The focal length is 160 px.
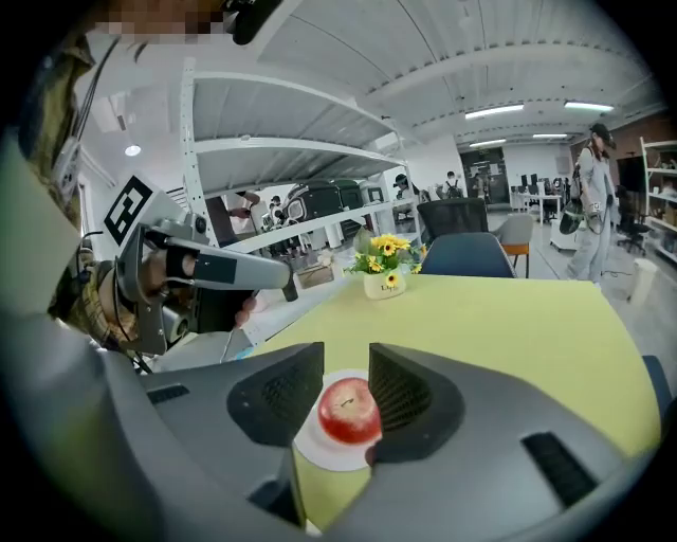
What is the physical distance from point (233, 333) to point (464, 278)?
5.952 ft

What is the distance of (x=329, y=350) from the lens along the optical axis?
0.32 m

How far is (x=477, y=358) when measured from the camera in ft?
0.64

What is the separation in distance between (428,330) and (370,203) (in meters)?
1.25

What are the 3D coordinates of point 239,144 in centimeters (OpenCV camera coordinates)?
(-41.5, -49.8, 48.5)

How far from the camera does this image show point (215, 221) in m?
1.00

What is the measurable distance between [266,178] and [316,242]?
11.433 ft

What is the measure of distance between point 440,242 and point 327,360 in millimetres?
713

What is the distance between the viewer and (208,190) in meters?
0.80

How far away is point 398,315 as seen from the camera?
36.2cm

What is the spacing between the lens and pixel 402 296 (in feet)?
1.41

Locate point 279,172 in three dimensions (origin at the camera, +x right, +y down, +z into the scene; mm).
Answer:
(-454, -694, 1020)

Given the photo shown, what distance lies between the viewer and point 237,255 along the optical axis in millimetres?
108

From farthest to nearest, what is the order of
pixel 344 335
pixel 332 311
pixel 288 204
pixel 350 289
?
pixel 288 204, pixel 350 289, pixel 332 311, pixel 344 335

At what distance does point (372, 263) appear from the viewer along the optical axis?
38.5 cm

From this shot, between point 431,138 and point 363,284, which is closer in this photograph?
point 363,284

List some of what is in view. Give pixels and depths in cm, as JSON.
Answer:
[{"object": "apple", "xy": [350, 410], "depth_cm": 12.9}]
